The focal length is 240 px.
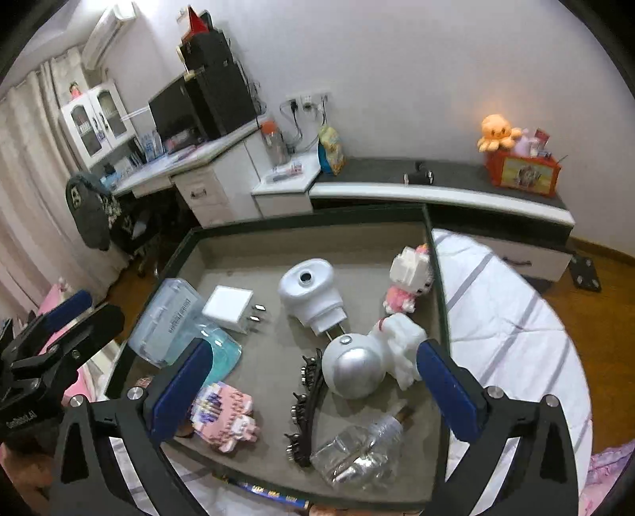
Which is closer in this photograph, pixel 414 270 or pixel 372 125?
pixel 414 270

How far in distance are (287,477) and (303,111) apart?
133.2cm

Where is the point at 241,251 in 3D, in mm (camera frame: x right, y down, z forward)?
(-87, -25, 291)

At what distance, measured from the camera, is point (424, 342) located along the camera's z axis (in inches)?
3.99

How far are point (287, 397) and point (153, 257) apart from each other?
75.84 inches

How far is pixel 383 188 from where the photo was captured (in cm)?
90.3

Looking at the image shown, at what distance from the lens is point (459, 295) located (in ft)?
0.636

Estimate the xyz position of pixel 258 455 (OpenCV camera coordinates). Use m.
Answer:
(-0.042, 0.140, 0.145)

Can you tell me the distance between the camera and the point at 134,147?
5.329 feet

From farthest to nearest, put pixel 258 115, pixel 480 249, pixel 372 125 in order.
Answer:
pixel 258 115, pixel 372 125, pixel 480 249

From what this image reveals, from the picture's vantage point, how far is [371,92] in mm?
866

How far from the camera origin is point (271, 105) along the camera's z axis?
3.556 ft

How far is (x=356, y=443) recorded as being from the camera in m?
0.116

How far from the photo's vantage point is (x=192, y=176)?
37.11 inches

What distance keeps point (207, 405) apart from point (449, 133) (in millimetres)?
1236

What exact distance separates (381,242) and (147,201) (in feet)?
5.937

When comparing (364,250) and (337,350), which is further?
(364,250)
